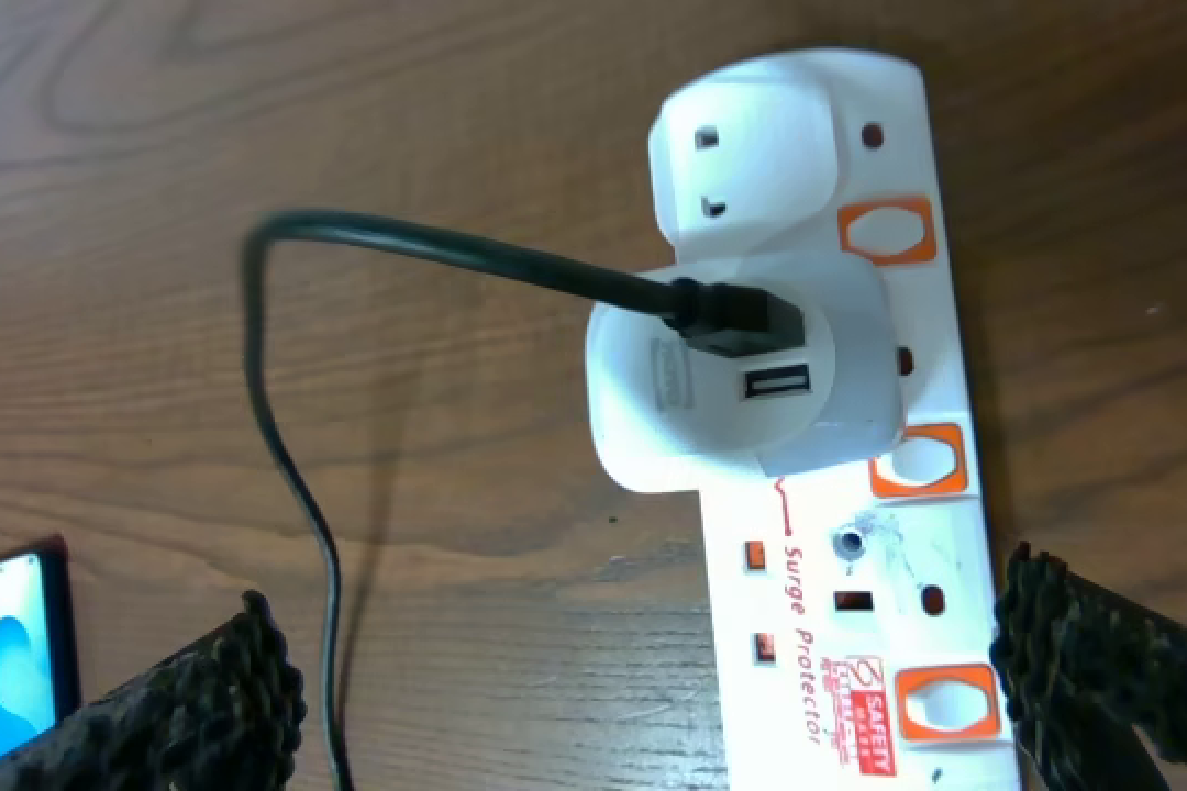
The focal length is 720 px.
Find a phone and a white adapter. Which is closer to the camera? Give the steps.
Phone: at (18, 589), depth ≈ 34.0 cm
White adapter: at (794, 179), depth ≈ 17.1 cm
Compare the depths: 17.1 < 34.0
Answer: white adapter
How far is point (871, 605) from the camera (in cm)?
16.3
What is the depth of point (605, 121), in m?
0.228
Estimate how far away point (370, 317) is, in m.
0.266
